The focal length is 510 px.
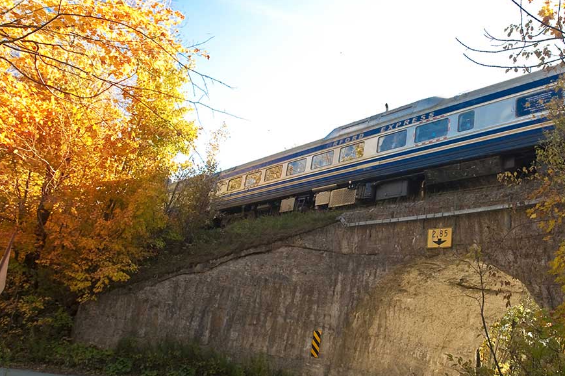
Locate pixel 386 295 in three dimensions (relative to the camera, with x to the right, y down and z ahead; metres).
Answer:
(3.08, 3.18, 14.84)

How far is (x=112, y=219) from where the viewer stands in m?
17.2

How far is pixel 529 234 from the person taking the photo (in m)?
11.1

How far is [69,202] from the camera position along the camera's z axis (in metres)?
16.6

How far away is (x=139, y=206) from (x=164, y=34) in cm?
1214

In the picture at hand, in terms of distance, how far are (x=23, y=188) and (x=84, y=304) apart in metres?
5.14

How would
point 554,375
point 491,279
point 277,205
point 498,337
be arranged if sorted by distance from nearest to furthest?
point 554,375
point 498,337
point 491,279
point 277,205

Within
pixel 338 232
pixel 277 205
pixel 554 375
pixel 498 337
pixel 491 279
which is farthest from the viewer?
pixel 277 205

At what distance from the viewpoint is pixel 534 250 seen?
35.7 ft

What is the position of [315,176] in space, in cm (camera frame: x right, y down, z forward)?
(130, -41, 1941)

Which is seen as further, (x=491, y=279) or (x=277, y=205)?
(x=277, y=205)

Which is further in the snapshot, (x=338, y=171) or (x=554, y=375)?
(x=338, y=171)

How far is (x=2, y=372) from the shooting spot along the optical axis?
13.0 metres

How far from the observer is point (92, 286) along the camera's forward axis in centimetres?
1823

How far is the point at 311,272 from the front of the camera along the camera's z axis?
16222mm

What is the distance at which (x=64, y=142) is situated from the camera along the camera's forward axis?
14.0m

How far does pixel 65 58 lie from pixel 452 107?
10975mm

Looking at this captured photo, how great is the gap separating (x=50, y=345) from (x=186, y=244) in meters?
5.50

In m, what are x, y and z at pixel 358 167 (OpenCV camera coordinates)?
(2.62, -0.70, 17.31)

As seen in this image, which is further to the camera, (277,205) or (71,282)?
(277,205)

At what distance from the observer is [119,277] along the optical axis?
57.4ft

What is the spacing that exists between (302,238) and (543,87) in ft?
27.7

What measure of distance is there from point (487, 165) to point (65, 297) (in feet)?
48.1
